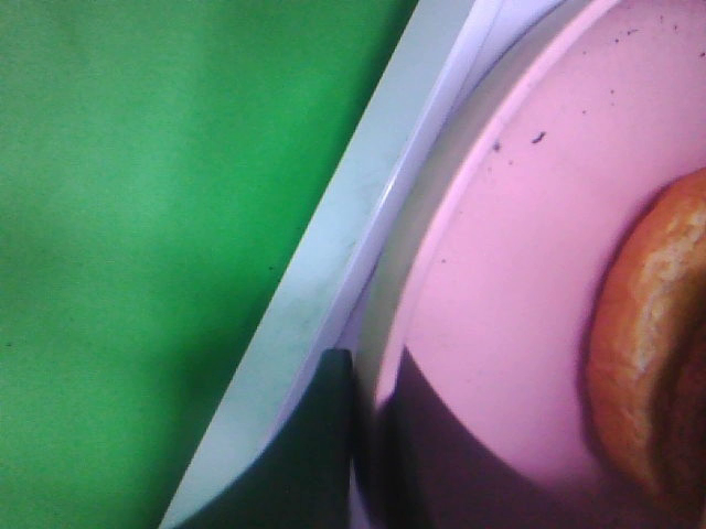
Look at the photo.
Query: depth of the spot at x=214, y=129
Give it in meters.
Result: approx. 0.161 m
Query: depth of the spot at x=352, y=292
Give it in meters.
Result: approx. 0.138 m
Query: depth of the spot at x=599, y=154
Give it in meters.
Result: approx. 0.129 m
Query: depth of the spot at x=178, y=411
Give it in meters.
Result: approx. 0.173 m
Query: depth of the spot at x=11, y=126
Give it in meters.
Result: approx. 0.134 m
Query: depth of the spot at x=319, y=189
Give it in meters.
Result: approx. 0.182 m
